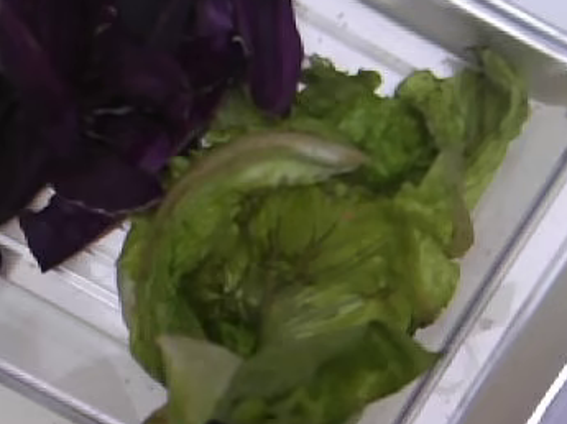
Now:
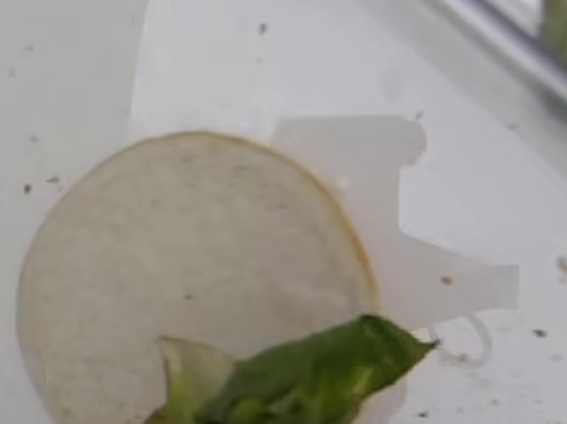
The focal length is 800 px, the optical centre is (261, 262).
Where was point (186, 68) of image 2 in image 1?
out of view
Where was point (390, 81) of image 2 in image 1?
[23, 365]
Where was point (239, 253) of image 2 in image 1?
out of view
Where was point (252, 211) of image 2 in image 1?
out of view
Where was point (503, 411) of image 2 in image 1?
out of view
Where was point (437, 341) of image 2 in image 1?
out of view
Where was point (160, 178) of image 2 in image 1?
out of view
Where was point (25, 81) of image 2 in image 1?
out of view
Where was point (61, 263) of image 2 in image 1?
out of view
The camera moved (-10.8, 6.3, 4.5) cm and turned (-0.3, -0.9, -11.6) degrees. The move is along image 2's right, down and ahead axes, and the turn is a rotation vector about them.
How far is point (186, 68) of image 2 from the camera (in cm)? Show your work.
Match in image 1: out of view, so can't triangulate
Depth ≈ 21.3 cm
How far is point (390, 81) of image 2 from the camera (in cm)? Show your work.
Match in image 1: (23, 365)
Lens distortion: small
Corrected for the turn = (23, 365) rotated by (0.3, 0.9, 11.6) degrees = (21, 312)
Parallax in x = 21 - 390 = -369 px
Pixels from centre = 21 - 261 = -240 px
Depth = (focal length · move right - pixels from centre · move ahead) / parallax = (800 · (-10.8) - (-240) · 4.5) / (-369) = (-8640 - (-1080)) / (-369) = -7560 / (-369) = 20.5 cm
